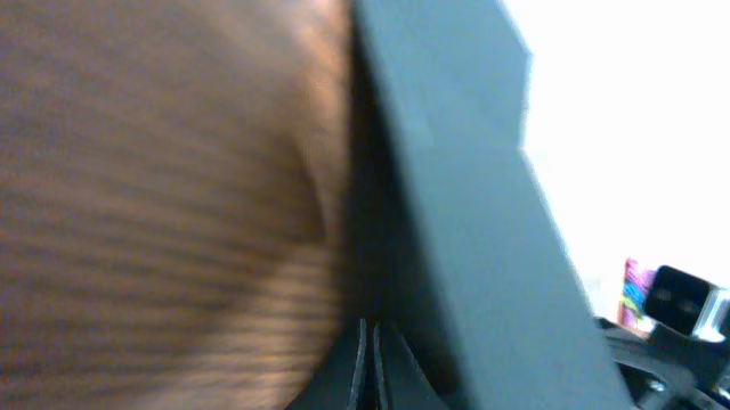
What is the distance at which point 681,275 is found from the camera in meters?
0.261

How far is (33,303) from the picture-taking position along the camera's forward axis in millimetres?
70

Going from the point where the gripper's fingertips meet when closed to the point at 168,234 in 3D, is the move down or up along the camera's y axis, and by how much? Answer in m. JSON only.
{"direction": "up", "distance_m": 0.027}

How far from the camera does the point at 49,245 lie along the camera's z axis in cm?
7.1

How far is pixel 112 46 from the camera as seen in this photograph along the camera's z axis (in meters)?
0.076

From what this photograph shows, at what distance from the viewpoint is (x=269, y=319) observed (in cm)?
11.4

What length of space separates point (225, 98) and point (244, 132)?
0.033 ft

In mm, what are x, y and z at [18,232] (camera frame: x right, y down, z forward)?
(-64, 5, 67)

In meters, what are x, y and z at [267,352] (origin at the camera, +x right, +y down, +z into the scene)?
(-0.031, 0.046, 0.114)

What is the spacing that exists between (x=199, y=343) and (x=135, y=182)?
0.044 metres

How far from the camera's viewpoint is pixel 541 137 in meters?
0.327

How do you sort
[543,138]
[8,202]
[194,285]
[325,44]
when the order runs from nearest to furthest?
[8,202] → [194,285] → [325,44] → [543,138]

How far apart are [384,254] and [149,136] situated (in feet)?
0.334

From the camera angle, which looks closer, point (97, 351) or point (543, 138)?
point (97, 351)

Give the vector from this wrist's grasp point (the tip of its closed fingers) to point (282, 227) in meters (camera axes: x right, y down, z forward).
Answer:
(-0.025, -0.027, 0.020)

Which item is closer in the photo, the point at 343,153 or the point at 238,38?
the point at 238,38

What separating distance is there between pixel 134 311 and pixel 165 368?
18 mm

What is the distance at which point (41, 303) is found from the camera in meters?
0.071

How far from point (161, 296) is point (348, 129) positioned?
0.264 feet

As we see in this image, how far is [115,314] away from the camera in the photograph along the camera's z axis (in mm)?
81

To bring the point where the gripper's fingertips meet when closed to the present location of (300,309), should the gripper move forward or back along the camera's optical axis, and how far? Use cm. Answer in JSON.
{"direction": "forward", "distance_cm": 2.8}

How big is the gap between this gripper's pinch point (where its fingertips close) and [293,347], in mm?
39

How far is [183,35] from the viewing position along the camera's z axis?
87 mm

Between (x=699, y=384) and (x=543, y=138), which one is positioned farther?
(x=543, y=138)

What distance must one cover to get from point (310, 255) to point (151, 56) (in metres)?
0.073

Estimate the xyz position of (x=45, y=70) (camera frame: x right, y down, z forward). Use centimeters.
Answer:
(-6.0, -2.5, 6.9)

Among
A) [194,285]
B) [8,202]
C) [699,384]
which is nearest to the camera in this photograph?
[8,202]
